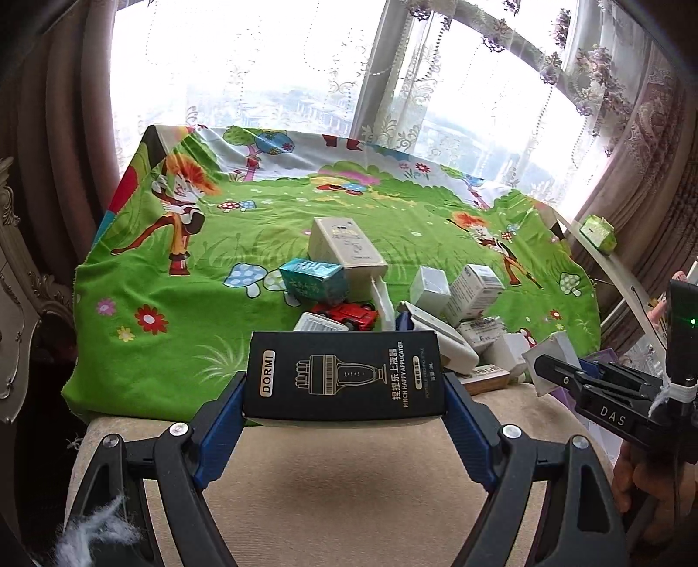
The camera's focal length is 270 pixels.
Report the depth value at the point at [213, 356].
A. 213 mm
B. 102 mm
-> A
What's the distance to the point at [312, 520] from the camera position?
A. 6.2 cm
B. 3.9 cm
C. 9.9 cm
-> C
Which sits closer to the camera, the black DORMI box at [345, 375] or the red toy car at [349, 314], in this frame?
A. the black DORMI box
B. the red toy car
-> A
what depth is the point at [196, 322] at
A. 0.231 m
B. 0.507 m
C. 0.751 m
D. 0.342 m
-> A
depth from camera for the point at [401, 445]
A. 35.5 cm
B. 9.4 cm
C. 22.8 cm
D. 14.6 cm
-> D
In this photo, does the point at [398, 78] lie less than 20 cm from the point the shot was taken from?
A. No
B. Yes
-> A
